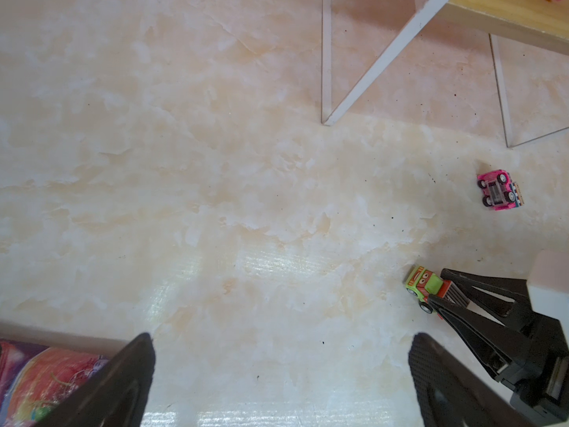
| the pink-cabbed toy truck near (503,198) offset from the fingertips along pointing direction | 22.8 cm. |
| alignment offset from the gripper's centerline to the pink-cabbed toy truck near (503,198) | 27.3 cm right / 6.4 cm down. |
